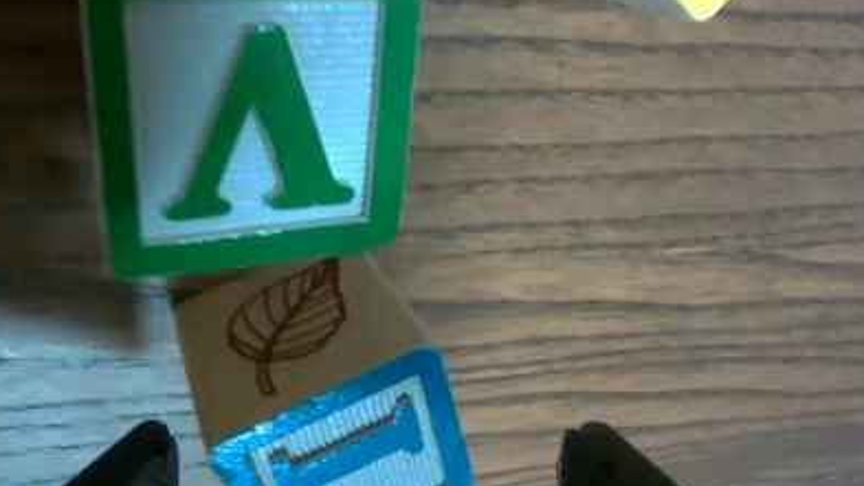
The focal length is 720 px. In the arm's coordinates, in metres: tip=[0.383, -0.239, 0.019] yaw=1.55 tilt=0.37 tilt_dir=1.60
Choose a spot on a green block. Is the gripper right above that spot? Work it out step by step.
Green block: pixel (251, 51)
Spot straight below the gripper: (356, 461)
Gap right in the image: about -0.012 m
Gap up in the image: about 0.057 m
Image right, in the arm's axes = (cos(yaw), sin(yaw)) = (cos(1.55), sin(1.55)) = (0.021, 1.000)
Image up, in the arm's axes = (-sin(yaw), cos(yaw)) = (-1.000, 0.021)
Move = gap right * image right + gap up * image up = -0.012 * (0.021, 1.000) + 0.057 * (-1.000, 0.021) = (-0.057, -0.011) m
New position = tip + move = (0.383, -0.239) + (-0.057, -0.011) = (0.326, -0.250) m
Length of the move = sqrt((-0.057)^2 + (-0.011)^2) = 0.058 m
Lined up (within 0.02 m)? 0.058 >= 0.02, so no
